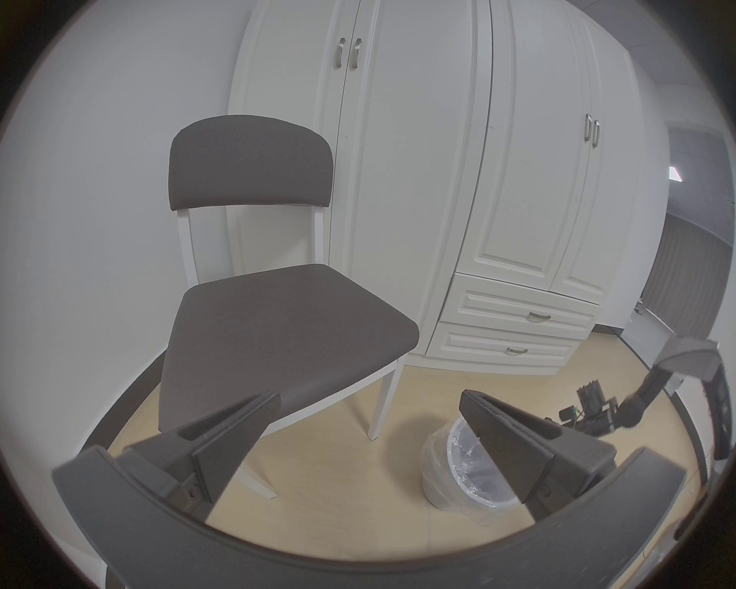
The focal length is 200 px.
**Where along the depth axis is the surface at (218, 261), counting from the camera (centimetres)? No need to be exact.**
83 cm

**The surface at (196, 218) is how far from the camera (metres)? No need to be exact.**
0.64 m

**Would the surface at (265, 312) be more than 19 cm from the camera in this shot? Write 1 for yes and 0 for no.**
1

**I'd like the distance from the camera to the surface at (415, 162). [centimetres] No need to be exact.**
47 cm

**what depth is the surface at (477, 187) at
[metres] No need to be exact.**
0.47 m

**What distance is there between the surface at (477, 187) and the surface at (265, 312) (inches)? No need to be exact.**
24 in

